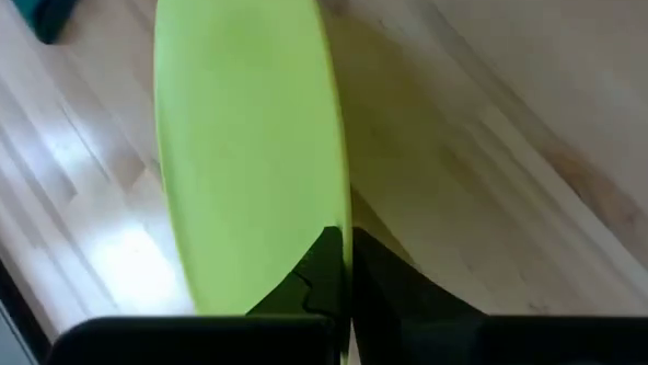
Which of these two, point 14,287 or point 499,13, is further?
point 14,287

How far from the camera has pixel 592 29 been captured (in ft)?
0.527

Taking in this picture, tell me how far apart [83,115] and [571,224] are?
371 mm

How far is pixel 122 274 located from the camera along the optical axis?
325 mm

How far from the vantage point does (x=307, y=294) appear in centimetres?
6.5

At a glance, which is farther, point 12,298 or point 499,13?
point 12,298

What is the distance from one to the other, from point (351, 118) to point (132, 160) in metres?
0.196

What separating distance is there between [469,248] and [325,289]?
15.5 centimetres

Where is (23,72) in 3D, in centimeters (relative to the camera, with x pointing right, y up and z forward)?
(-29.0, 10.6, 33.4)

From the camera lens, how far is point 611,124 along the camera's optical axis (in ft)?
0.537

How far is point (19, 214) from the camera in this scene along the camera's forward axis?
1.248ft

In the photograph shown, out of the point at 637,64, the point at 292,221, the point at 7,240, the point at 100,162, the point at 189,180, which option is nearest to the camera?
the point at 292,221

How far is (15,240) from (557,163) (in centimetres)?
51.9

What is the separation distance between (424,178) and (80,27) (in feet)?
0.998

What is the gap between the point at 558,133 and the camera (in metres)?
0.172

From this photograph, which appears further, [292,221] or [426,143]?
[426,143]

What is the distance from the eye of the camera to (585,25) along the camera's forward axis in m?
0.161

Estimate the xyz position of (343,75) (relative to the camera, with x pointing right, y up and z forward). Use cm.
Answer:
(1.1, 6.3, 20.9)

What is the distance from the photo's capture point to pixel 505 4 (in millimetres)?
172

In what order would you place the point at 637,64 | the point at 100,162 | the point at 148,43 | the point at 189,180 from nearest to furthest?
1. the point at 637,64
2. the point at 189,180
3. the point at 148,43
4. the point at 100,162

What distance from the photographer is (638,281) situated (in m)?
0.170

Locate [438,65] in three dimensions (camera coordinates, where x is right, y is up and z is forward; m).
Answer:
(0.061, 0.062, 0.188)

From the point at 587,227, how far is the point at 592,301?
0.039 m
